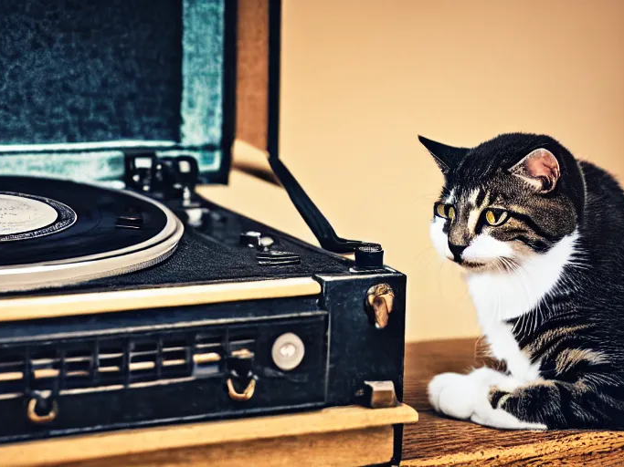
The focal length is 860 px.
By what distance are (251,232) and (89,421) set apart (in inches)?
14.0

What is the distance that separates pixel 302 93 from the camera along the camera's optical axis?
1.43 metres

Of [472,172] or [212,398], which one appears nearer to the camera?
[212,398]

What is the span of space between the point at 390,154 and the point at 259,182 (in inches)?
10.7

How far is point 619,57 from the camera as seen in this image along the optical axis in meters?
1.61

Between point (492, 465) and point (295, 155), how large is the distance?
68cm

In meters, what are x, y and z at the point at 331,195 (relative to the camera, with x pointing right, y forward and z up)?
(0.03, 1.48, 0.07)

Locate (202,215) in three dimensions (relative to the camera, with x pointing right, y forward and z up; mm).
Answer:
(-154, 1206, 25)

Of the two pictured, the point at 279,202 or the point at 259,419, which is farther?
the point at 279,202

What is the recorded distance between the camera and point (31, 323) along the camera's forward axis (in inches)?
29.4

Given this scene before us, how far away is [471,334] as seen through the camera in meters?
1.58

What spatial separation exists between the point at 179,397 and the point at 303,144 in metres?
0.73

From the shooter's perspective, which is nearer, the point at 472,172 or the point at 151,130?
the point at 472,172

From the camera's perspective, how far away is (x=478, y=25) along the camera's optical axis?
4.93ft

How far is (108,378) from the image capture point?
775 millimetres

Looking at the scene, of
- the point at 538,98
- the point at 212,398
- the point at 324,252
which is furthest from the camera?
the point at 538,98

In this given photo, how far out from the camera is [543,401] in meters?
1.01

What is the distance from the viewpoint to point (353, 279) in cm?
85

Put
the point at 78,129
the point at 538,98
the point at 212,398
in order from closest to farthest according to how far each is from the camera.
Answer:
the point at 212,398 → the point at 78,129 → the point at 538,98

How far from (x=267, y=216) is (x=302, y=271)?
1.92 feet

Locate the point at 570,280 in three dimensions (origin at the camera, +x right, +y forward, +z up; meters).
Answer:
(0.31, 1.04, -0.06)

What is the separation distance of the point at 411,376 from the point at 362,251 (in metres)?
0.41

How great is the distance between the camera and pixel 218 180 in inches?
55.2
